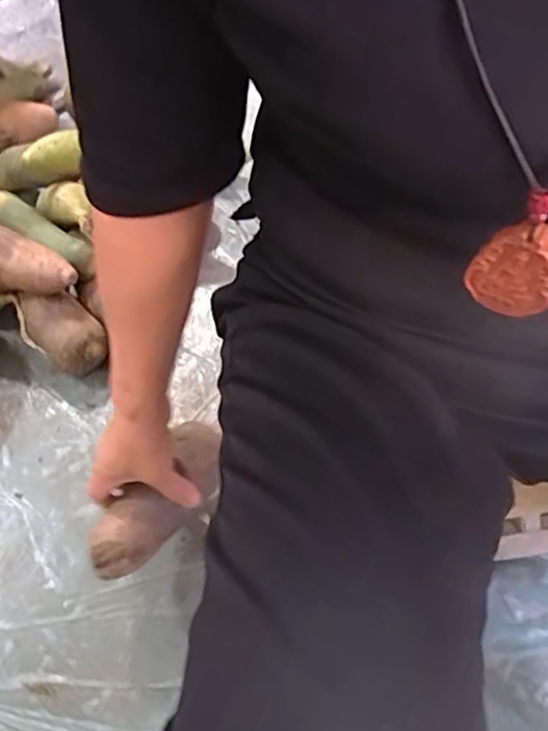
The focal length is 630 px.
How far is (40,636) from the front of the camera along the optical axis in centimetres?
60.5

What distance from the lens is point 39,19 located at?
1.270 m

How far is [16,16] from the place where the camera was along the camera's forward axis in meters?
1.282

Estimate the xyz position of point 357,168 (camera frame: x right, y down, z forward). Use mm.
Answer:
(32, -75, 254)

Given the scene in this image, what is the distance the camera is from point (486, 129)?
216mm

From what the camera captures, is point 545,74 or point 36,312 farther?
point 36,312

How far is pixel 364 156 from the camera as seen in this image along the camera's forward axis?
0.244m

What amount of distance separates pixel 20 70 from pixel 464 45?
114.6cm

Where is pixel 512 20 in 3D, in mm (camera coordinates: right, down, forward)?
(68, -97, 190)

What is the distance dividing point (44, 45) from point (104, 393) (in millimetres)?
806

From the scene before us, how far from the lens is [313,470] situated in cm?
26.1

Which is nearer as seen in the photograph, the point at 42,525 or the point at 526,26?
the point at 526,26

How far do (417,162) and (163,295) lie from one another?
261 millimetres

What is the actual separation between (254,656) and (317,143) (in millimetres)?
192

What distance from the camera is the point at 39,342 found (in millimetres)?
758

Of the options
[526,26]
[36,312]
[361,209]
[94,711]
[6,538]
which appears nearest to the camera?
[526,26]

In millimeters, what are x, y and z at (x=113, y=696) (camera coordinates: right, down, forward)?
(-154, 318, 574)

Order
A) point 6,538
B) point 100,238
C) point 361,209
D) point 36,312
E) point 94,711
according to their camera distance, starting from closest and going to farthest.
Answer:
point 361,209 < point 100,238 < point 94,711 < point 6,538 < point 36,312

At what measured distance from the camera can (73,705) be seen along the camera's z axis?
57.1cm

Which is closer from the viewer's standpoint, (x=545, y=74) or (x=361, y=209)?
(x=545, y=74)

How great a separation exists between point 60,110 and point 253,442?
3.179 feet

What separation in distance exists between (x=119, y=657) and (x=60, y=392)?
13.01 inches

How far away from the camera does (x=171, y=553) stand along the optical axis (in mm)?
648
